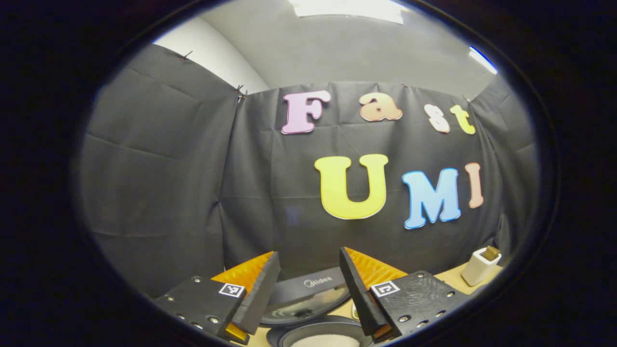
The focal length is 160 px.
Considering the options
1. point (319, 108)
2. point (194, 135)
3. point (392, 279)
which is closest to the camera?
point (392, 279)

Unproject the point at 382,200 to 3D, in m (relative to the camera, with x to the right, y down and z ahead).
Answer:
(0.338, 0.126, 0.633)

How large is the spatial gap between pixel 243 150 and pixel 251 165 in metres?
0.133

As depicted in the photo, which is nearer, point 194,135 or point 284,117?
point 194,135

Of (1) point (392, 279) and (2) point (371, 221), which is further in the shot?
(2) point (371, 221)

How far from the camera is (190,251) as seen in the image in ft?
1.617

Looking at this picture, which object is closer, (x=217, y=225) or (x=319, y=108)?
(x=217, y=225)

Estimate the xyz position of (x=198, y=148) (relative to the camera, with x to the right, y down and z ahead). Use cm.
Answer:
(-60.0, -17.4, 67.3)

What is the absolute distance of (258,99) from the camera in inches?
40.04

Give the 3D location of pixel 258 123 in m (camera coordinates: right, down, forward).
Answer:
(-0.328, -0.399, 0.925)

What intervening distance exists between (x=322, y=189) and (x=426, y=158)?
0.603 m

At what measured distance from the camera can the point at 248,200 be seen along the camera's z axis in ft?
2.455

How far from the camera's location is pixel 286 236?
0.672 m

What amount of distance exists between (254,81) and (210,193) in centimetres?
293.0

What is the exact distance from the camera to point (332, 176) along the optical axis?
71.0cm

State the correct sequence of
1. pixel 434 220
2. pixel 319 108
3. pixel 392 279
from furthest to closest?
pixel 319 108, pixel 434 220, pixel 392 279

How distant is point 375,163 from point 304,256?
0.600 metres

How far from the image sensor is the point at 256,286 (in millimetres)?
80

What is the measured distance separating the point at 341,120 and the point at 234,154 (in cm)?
67.9

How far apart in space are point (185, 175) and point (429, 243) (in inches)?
50.23

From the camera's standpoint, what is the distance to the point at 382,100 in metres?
0.808

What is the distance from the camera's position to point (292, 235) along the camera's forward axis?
0.669 metres

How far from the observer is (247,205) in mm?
743
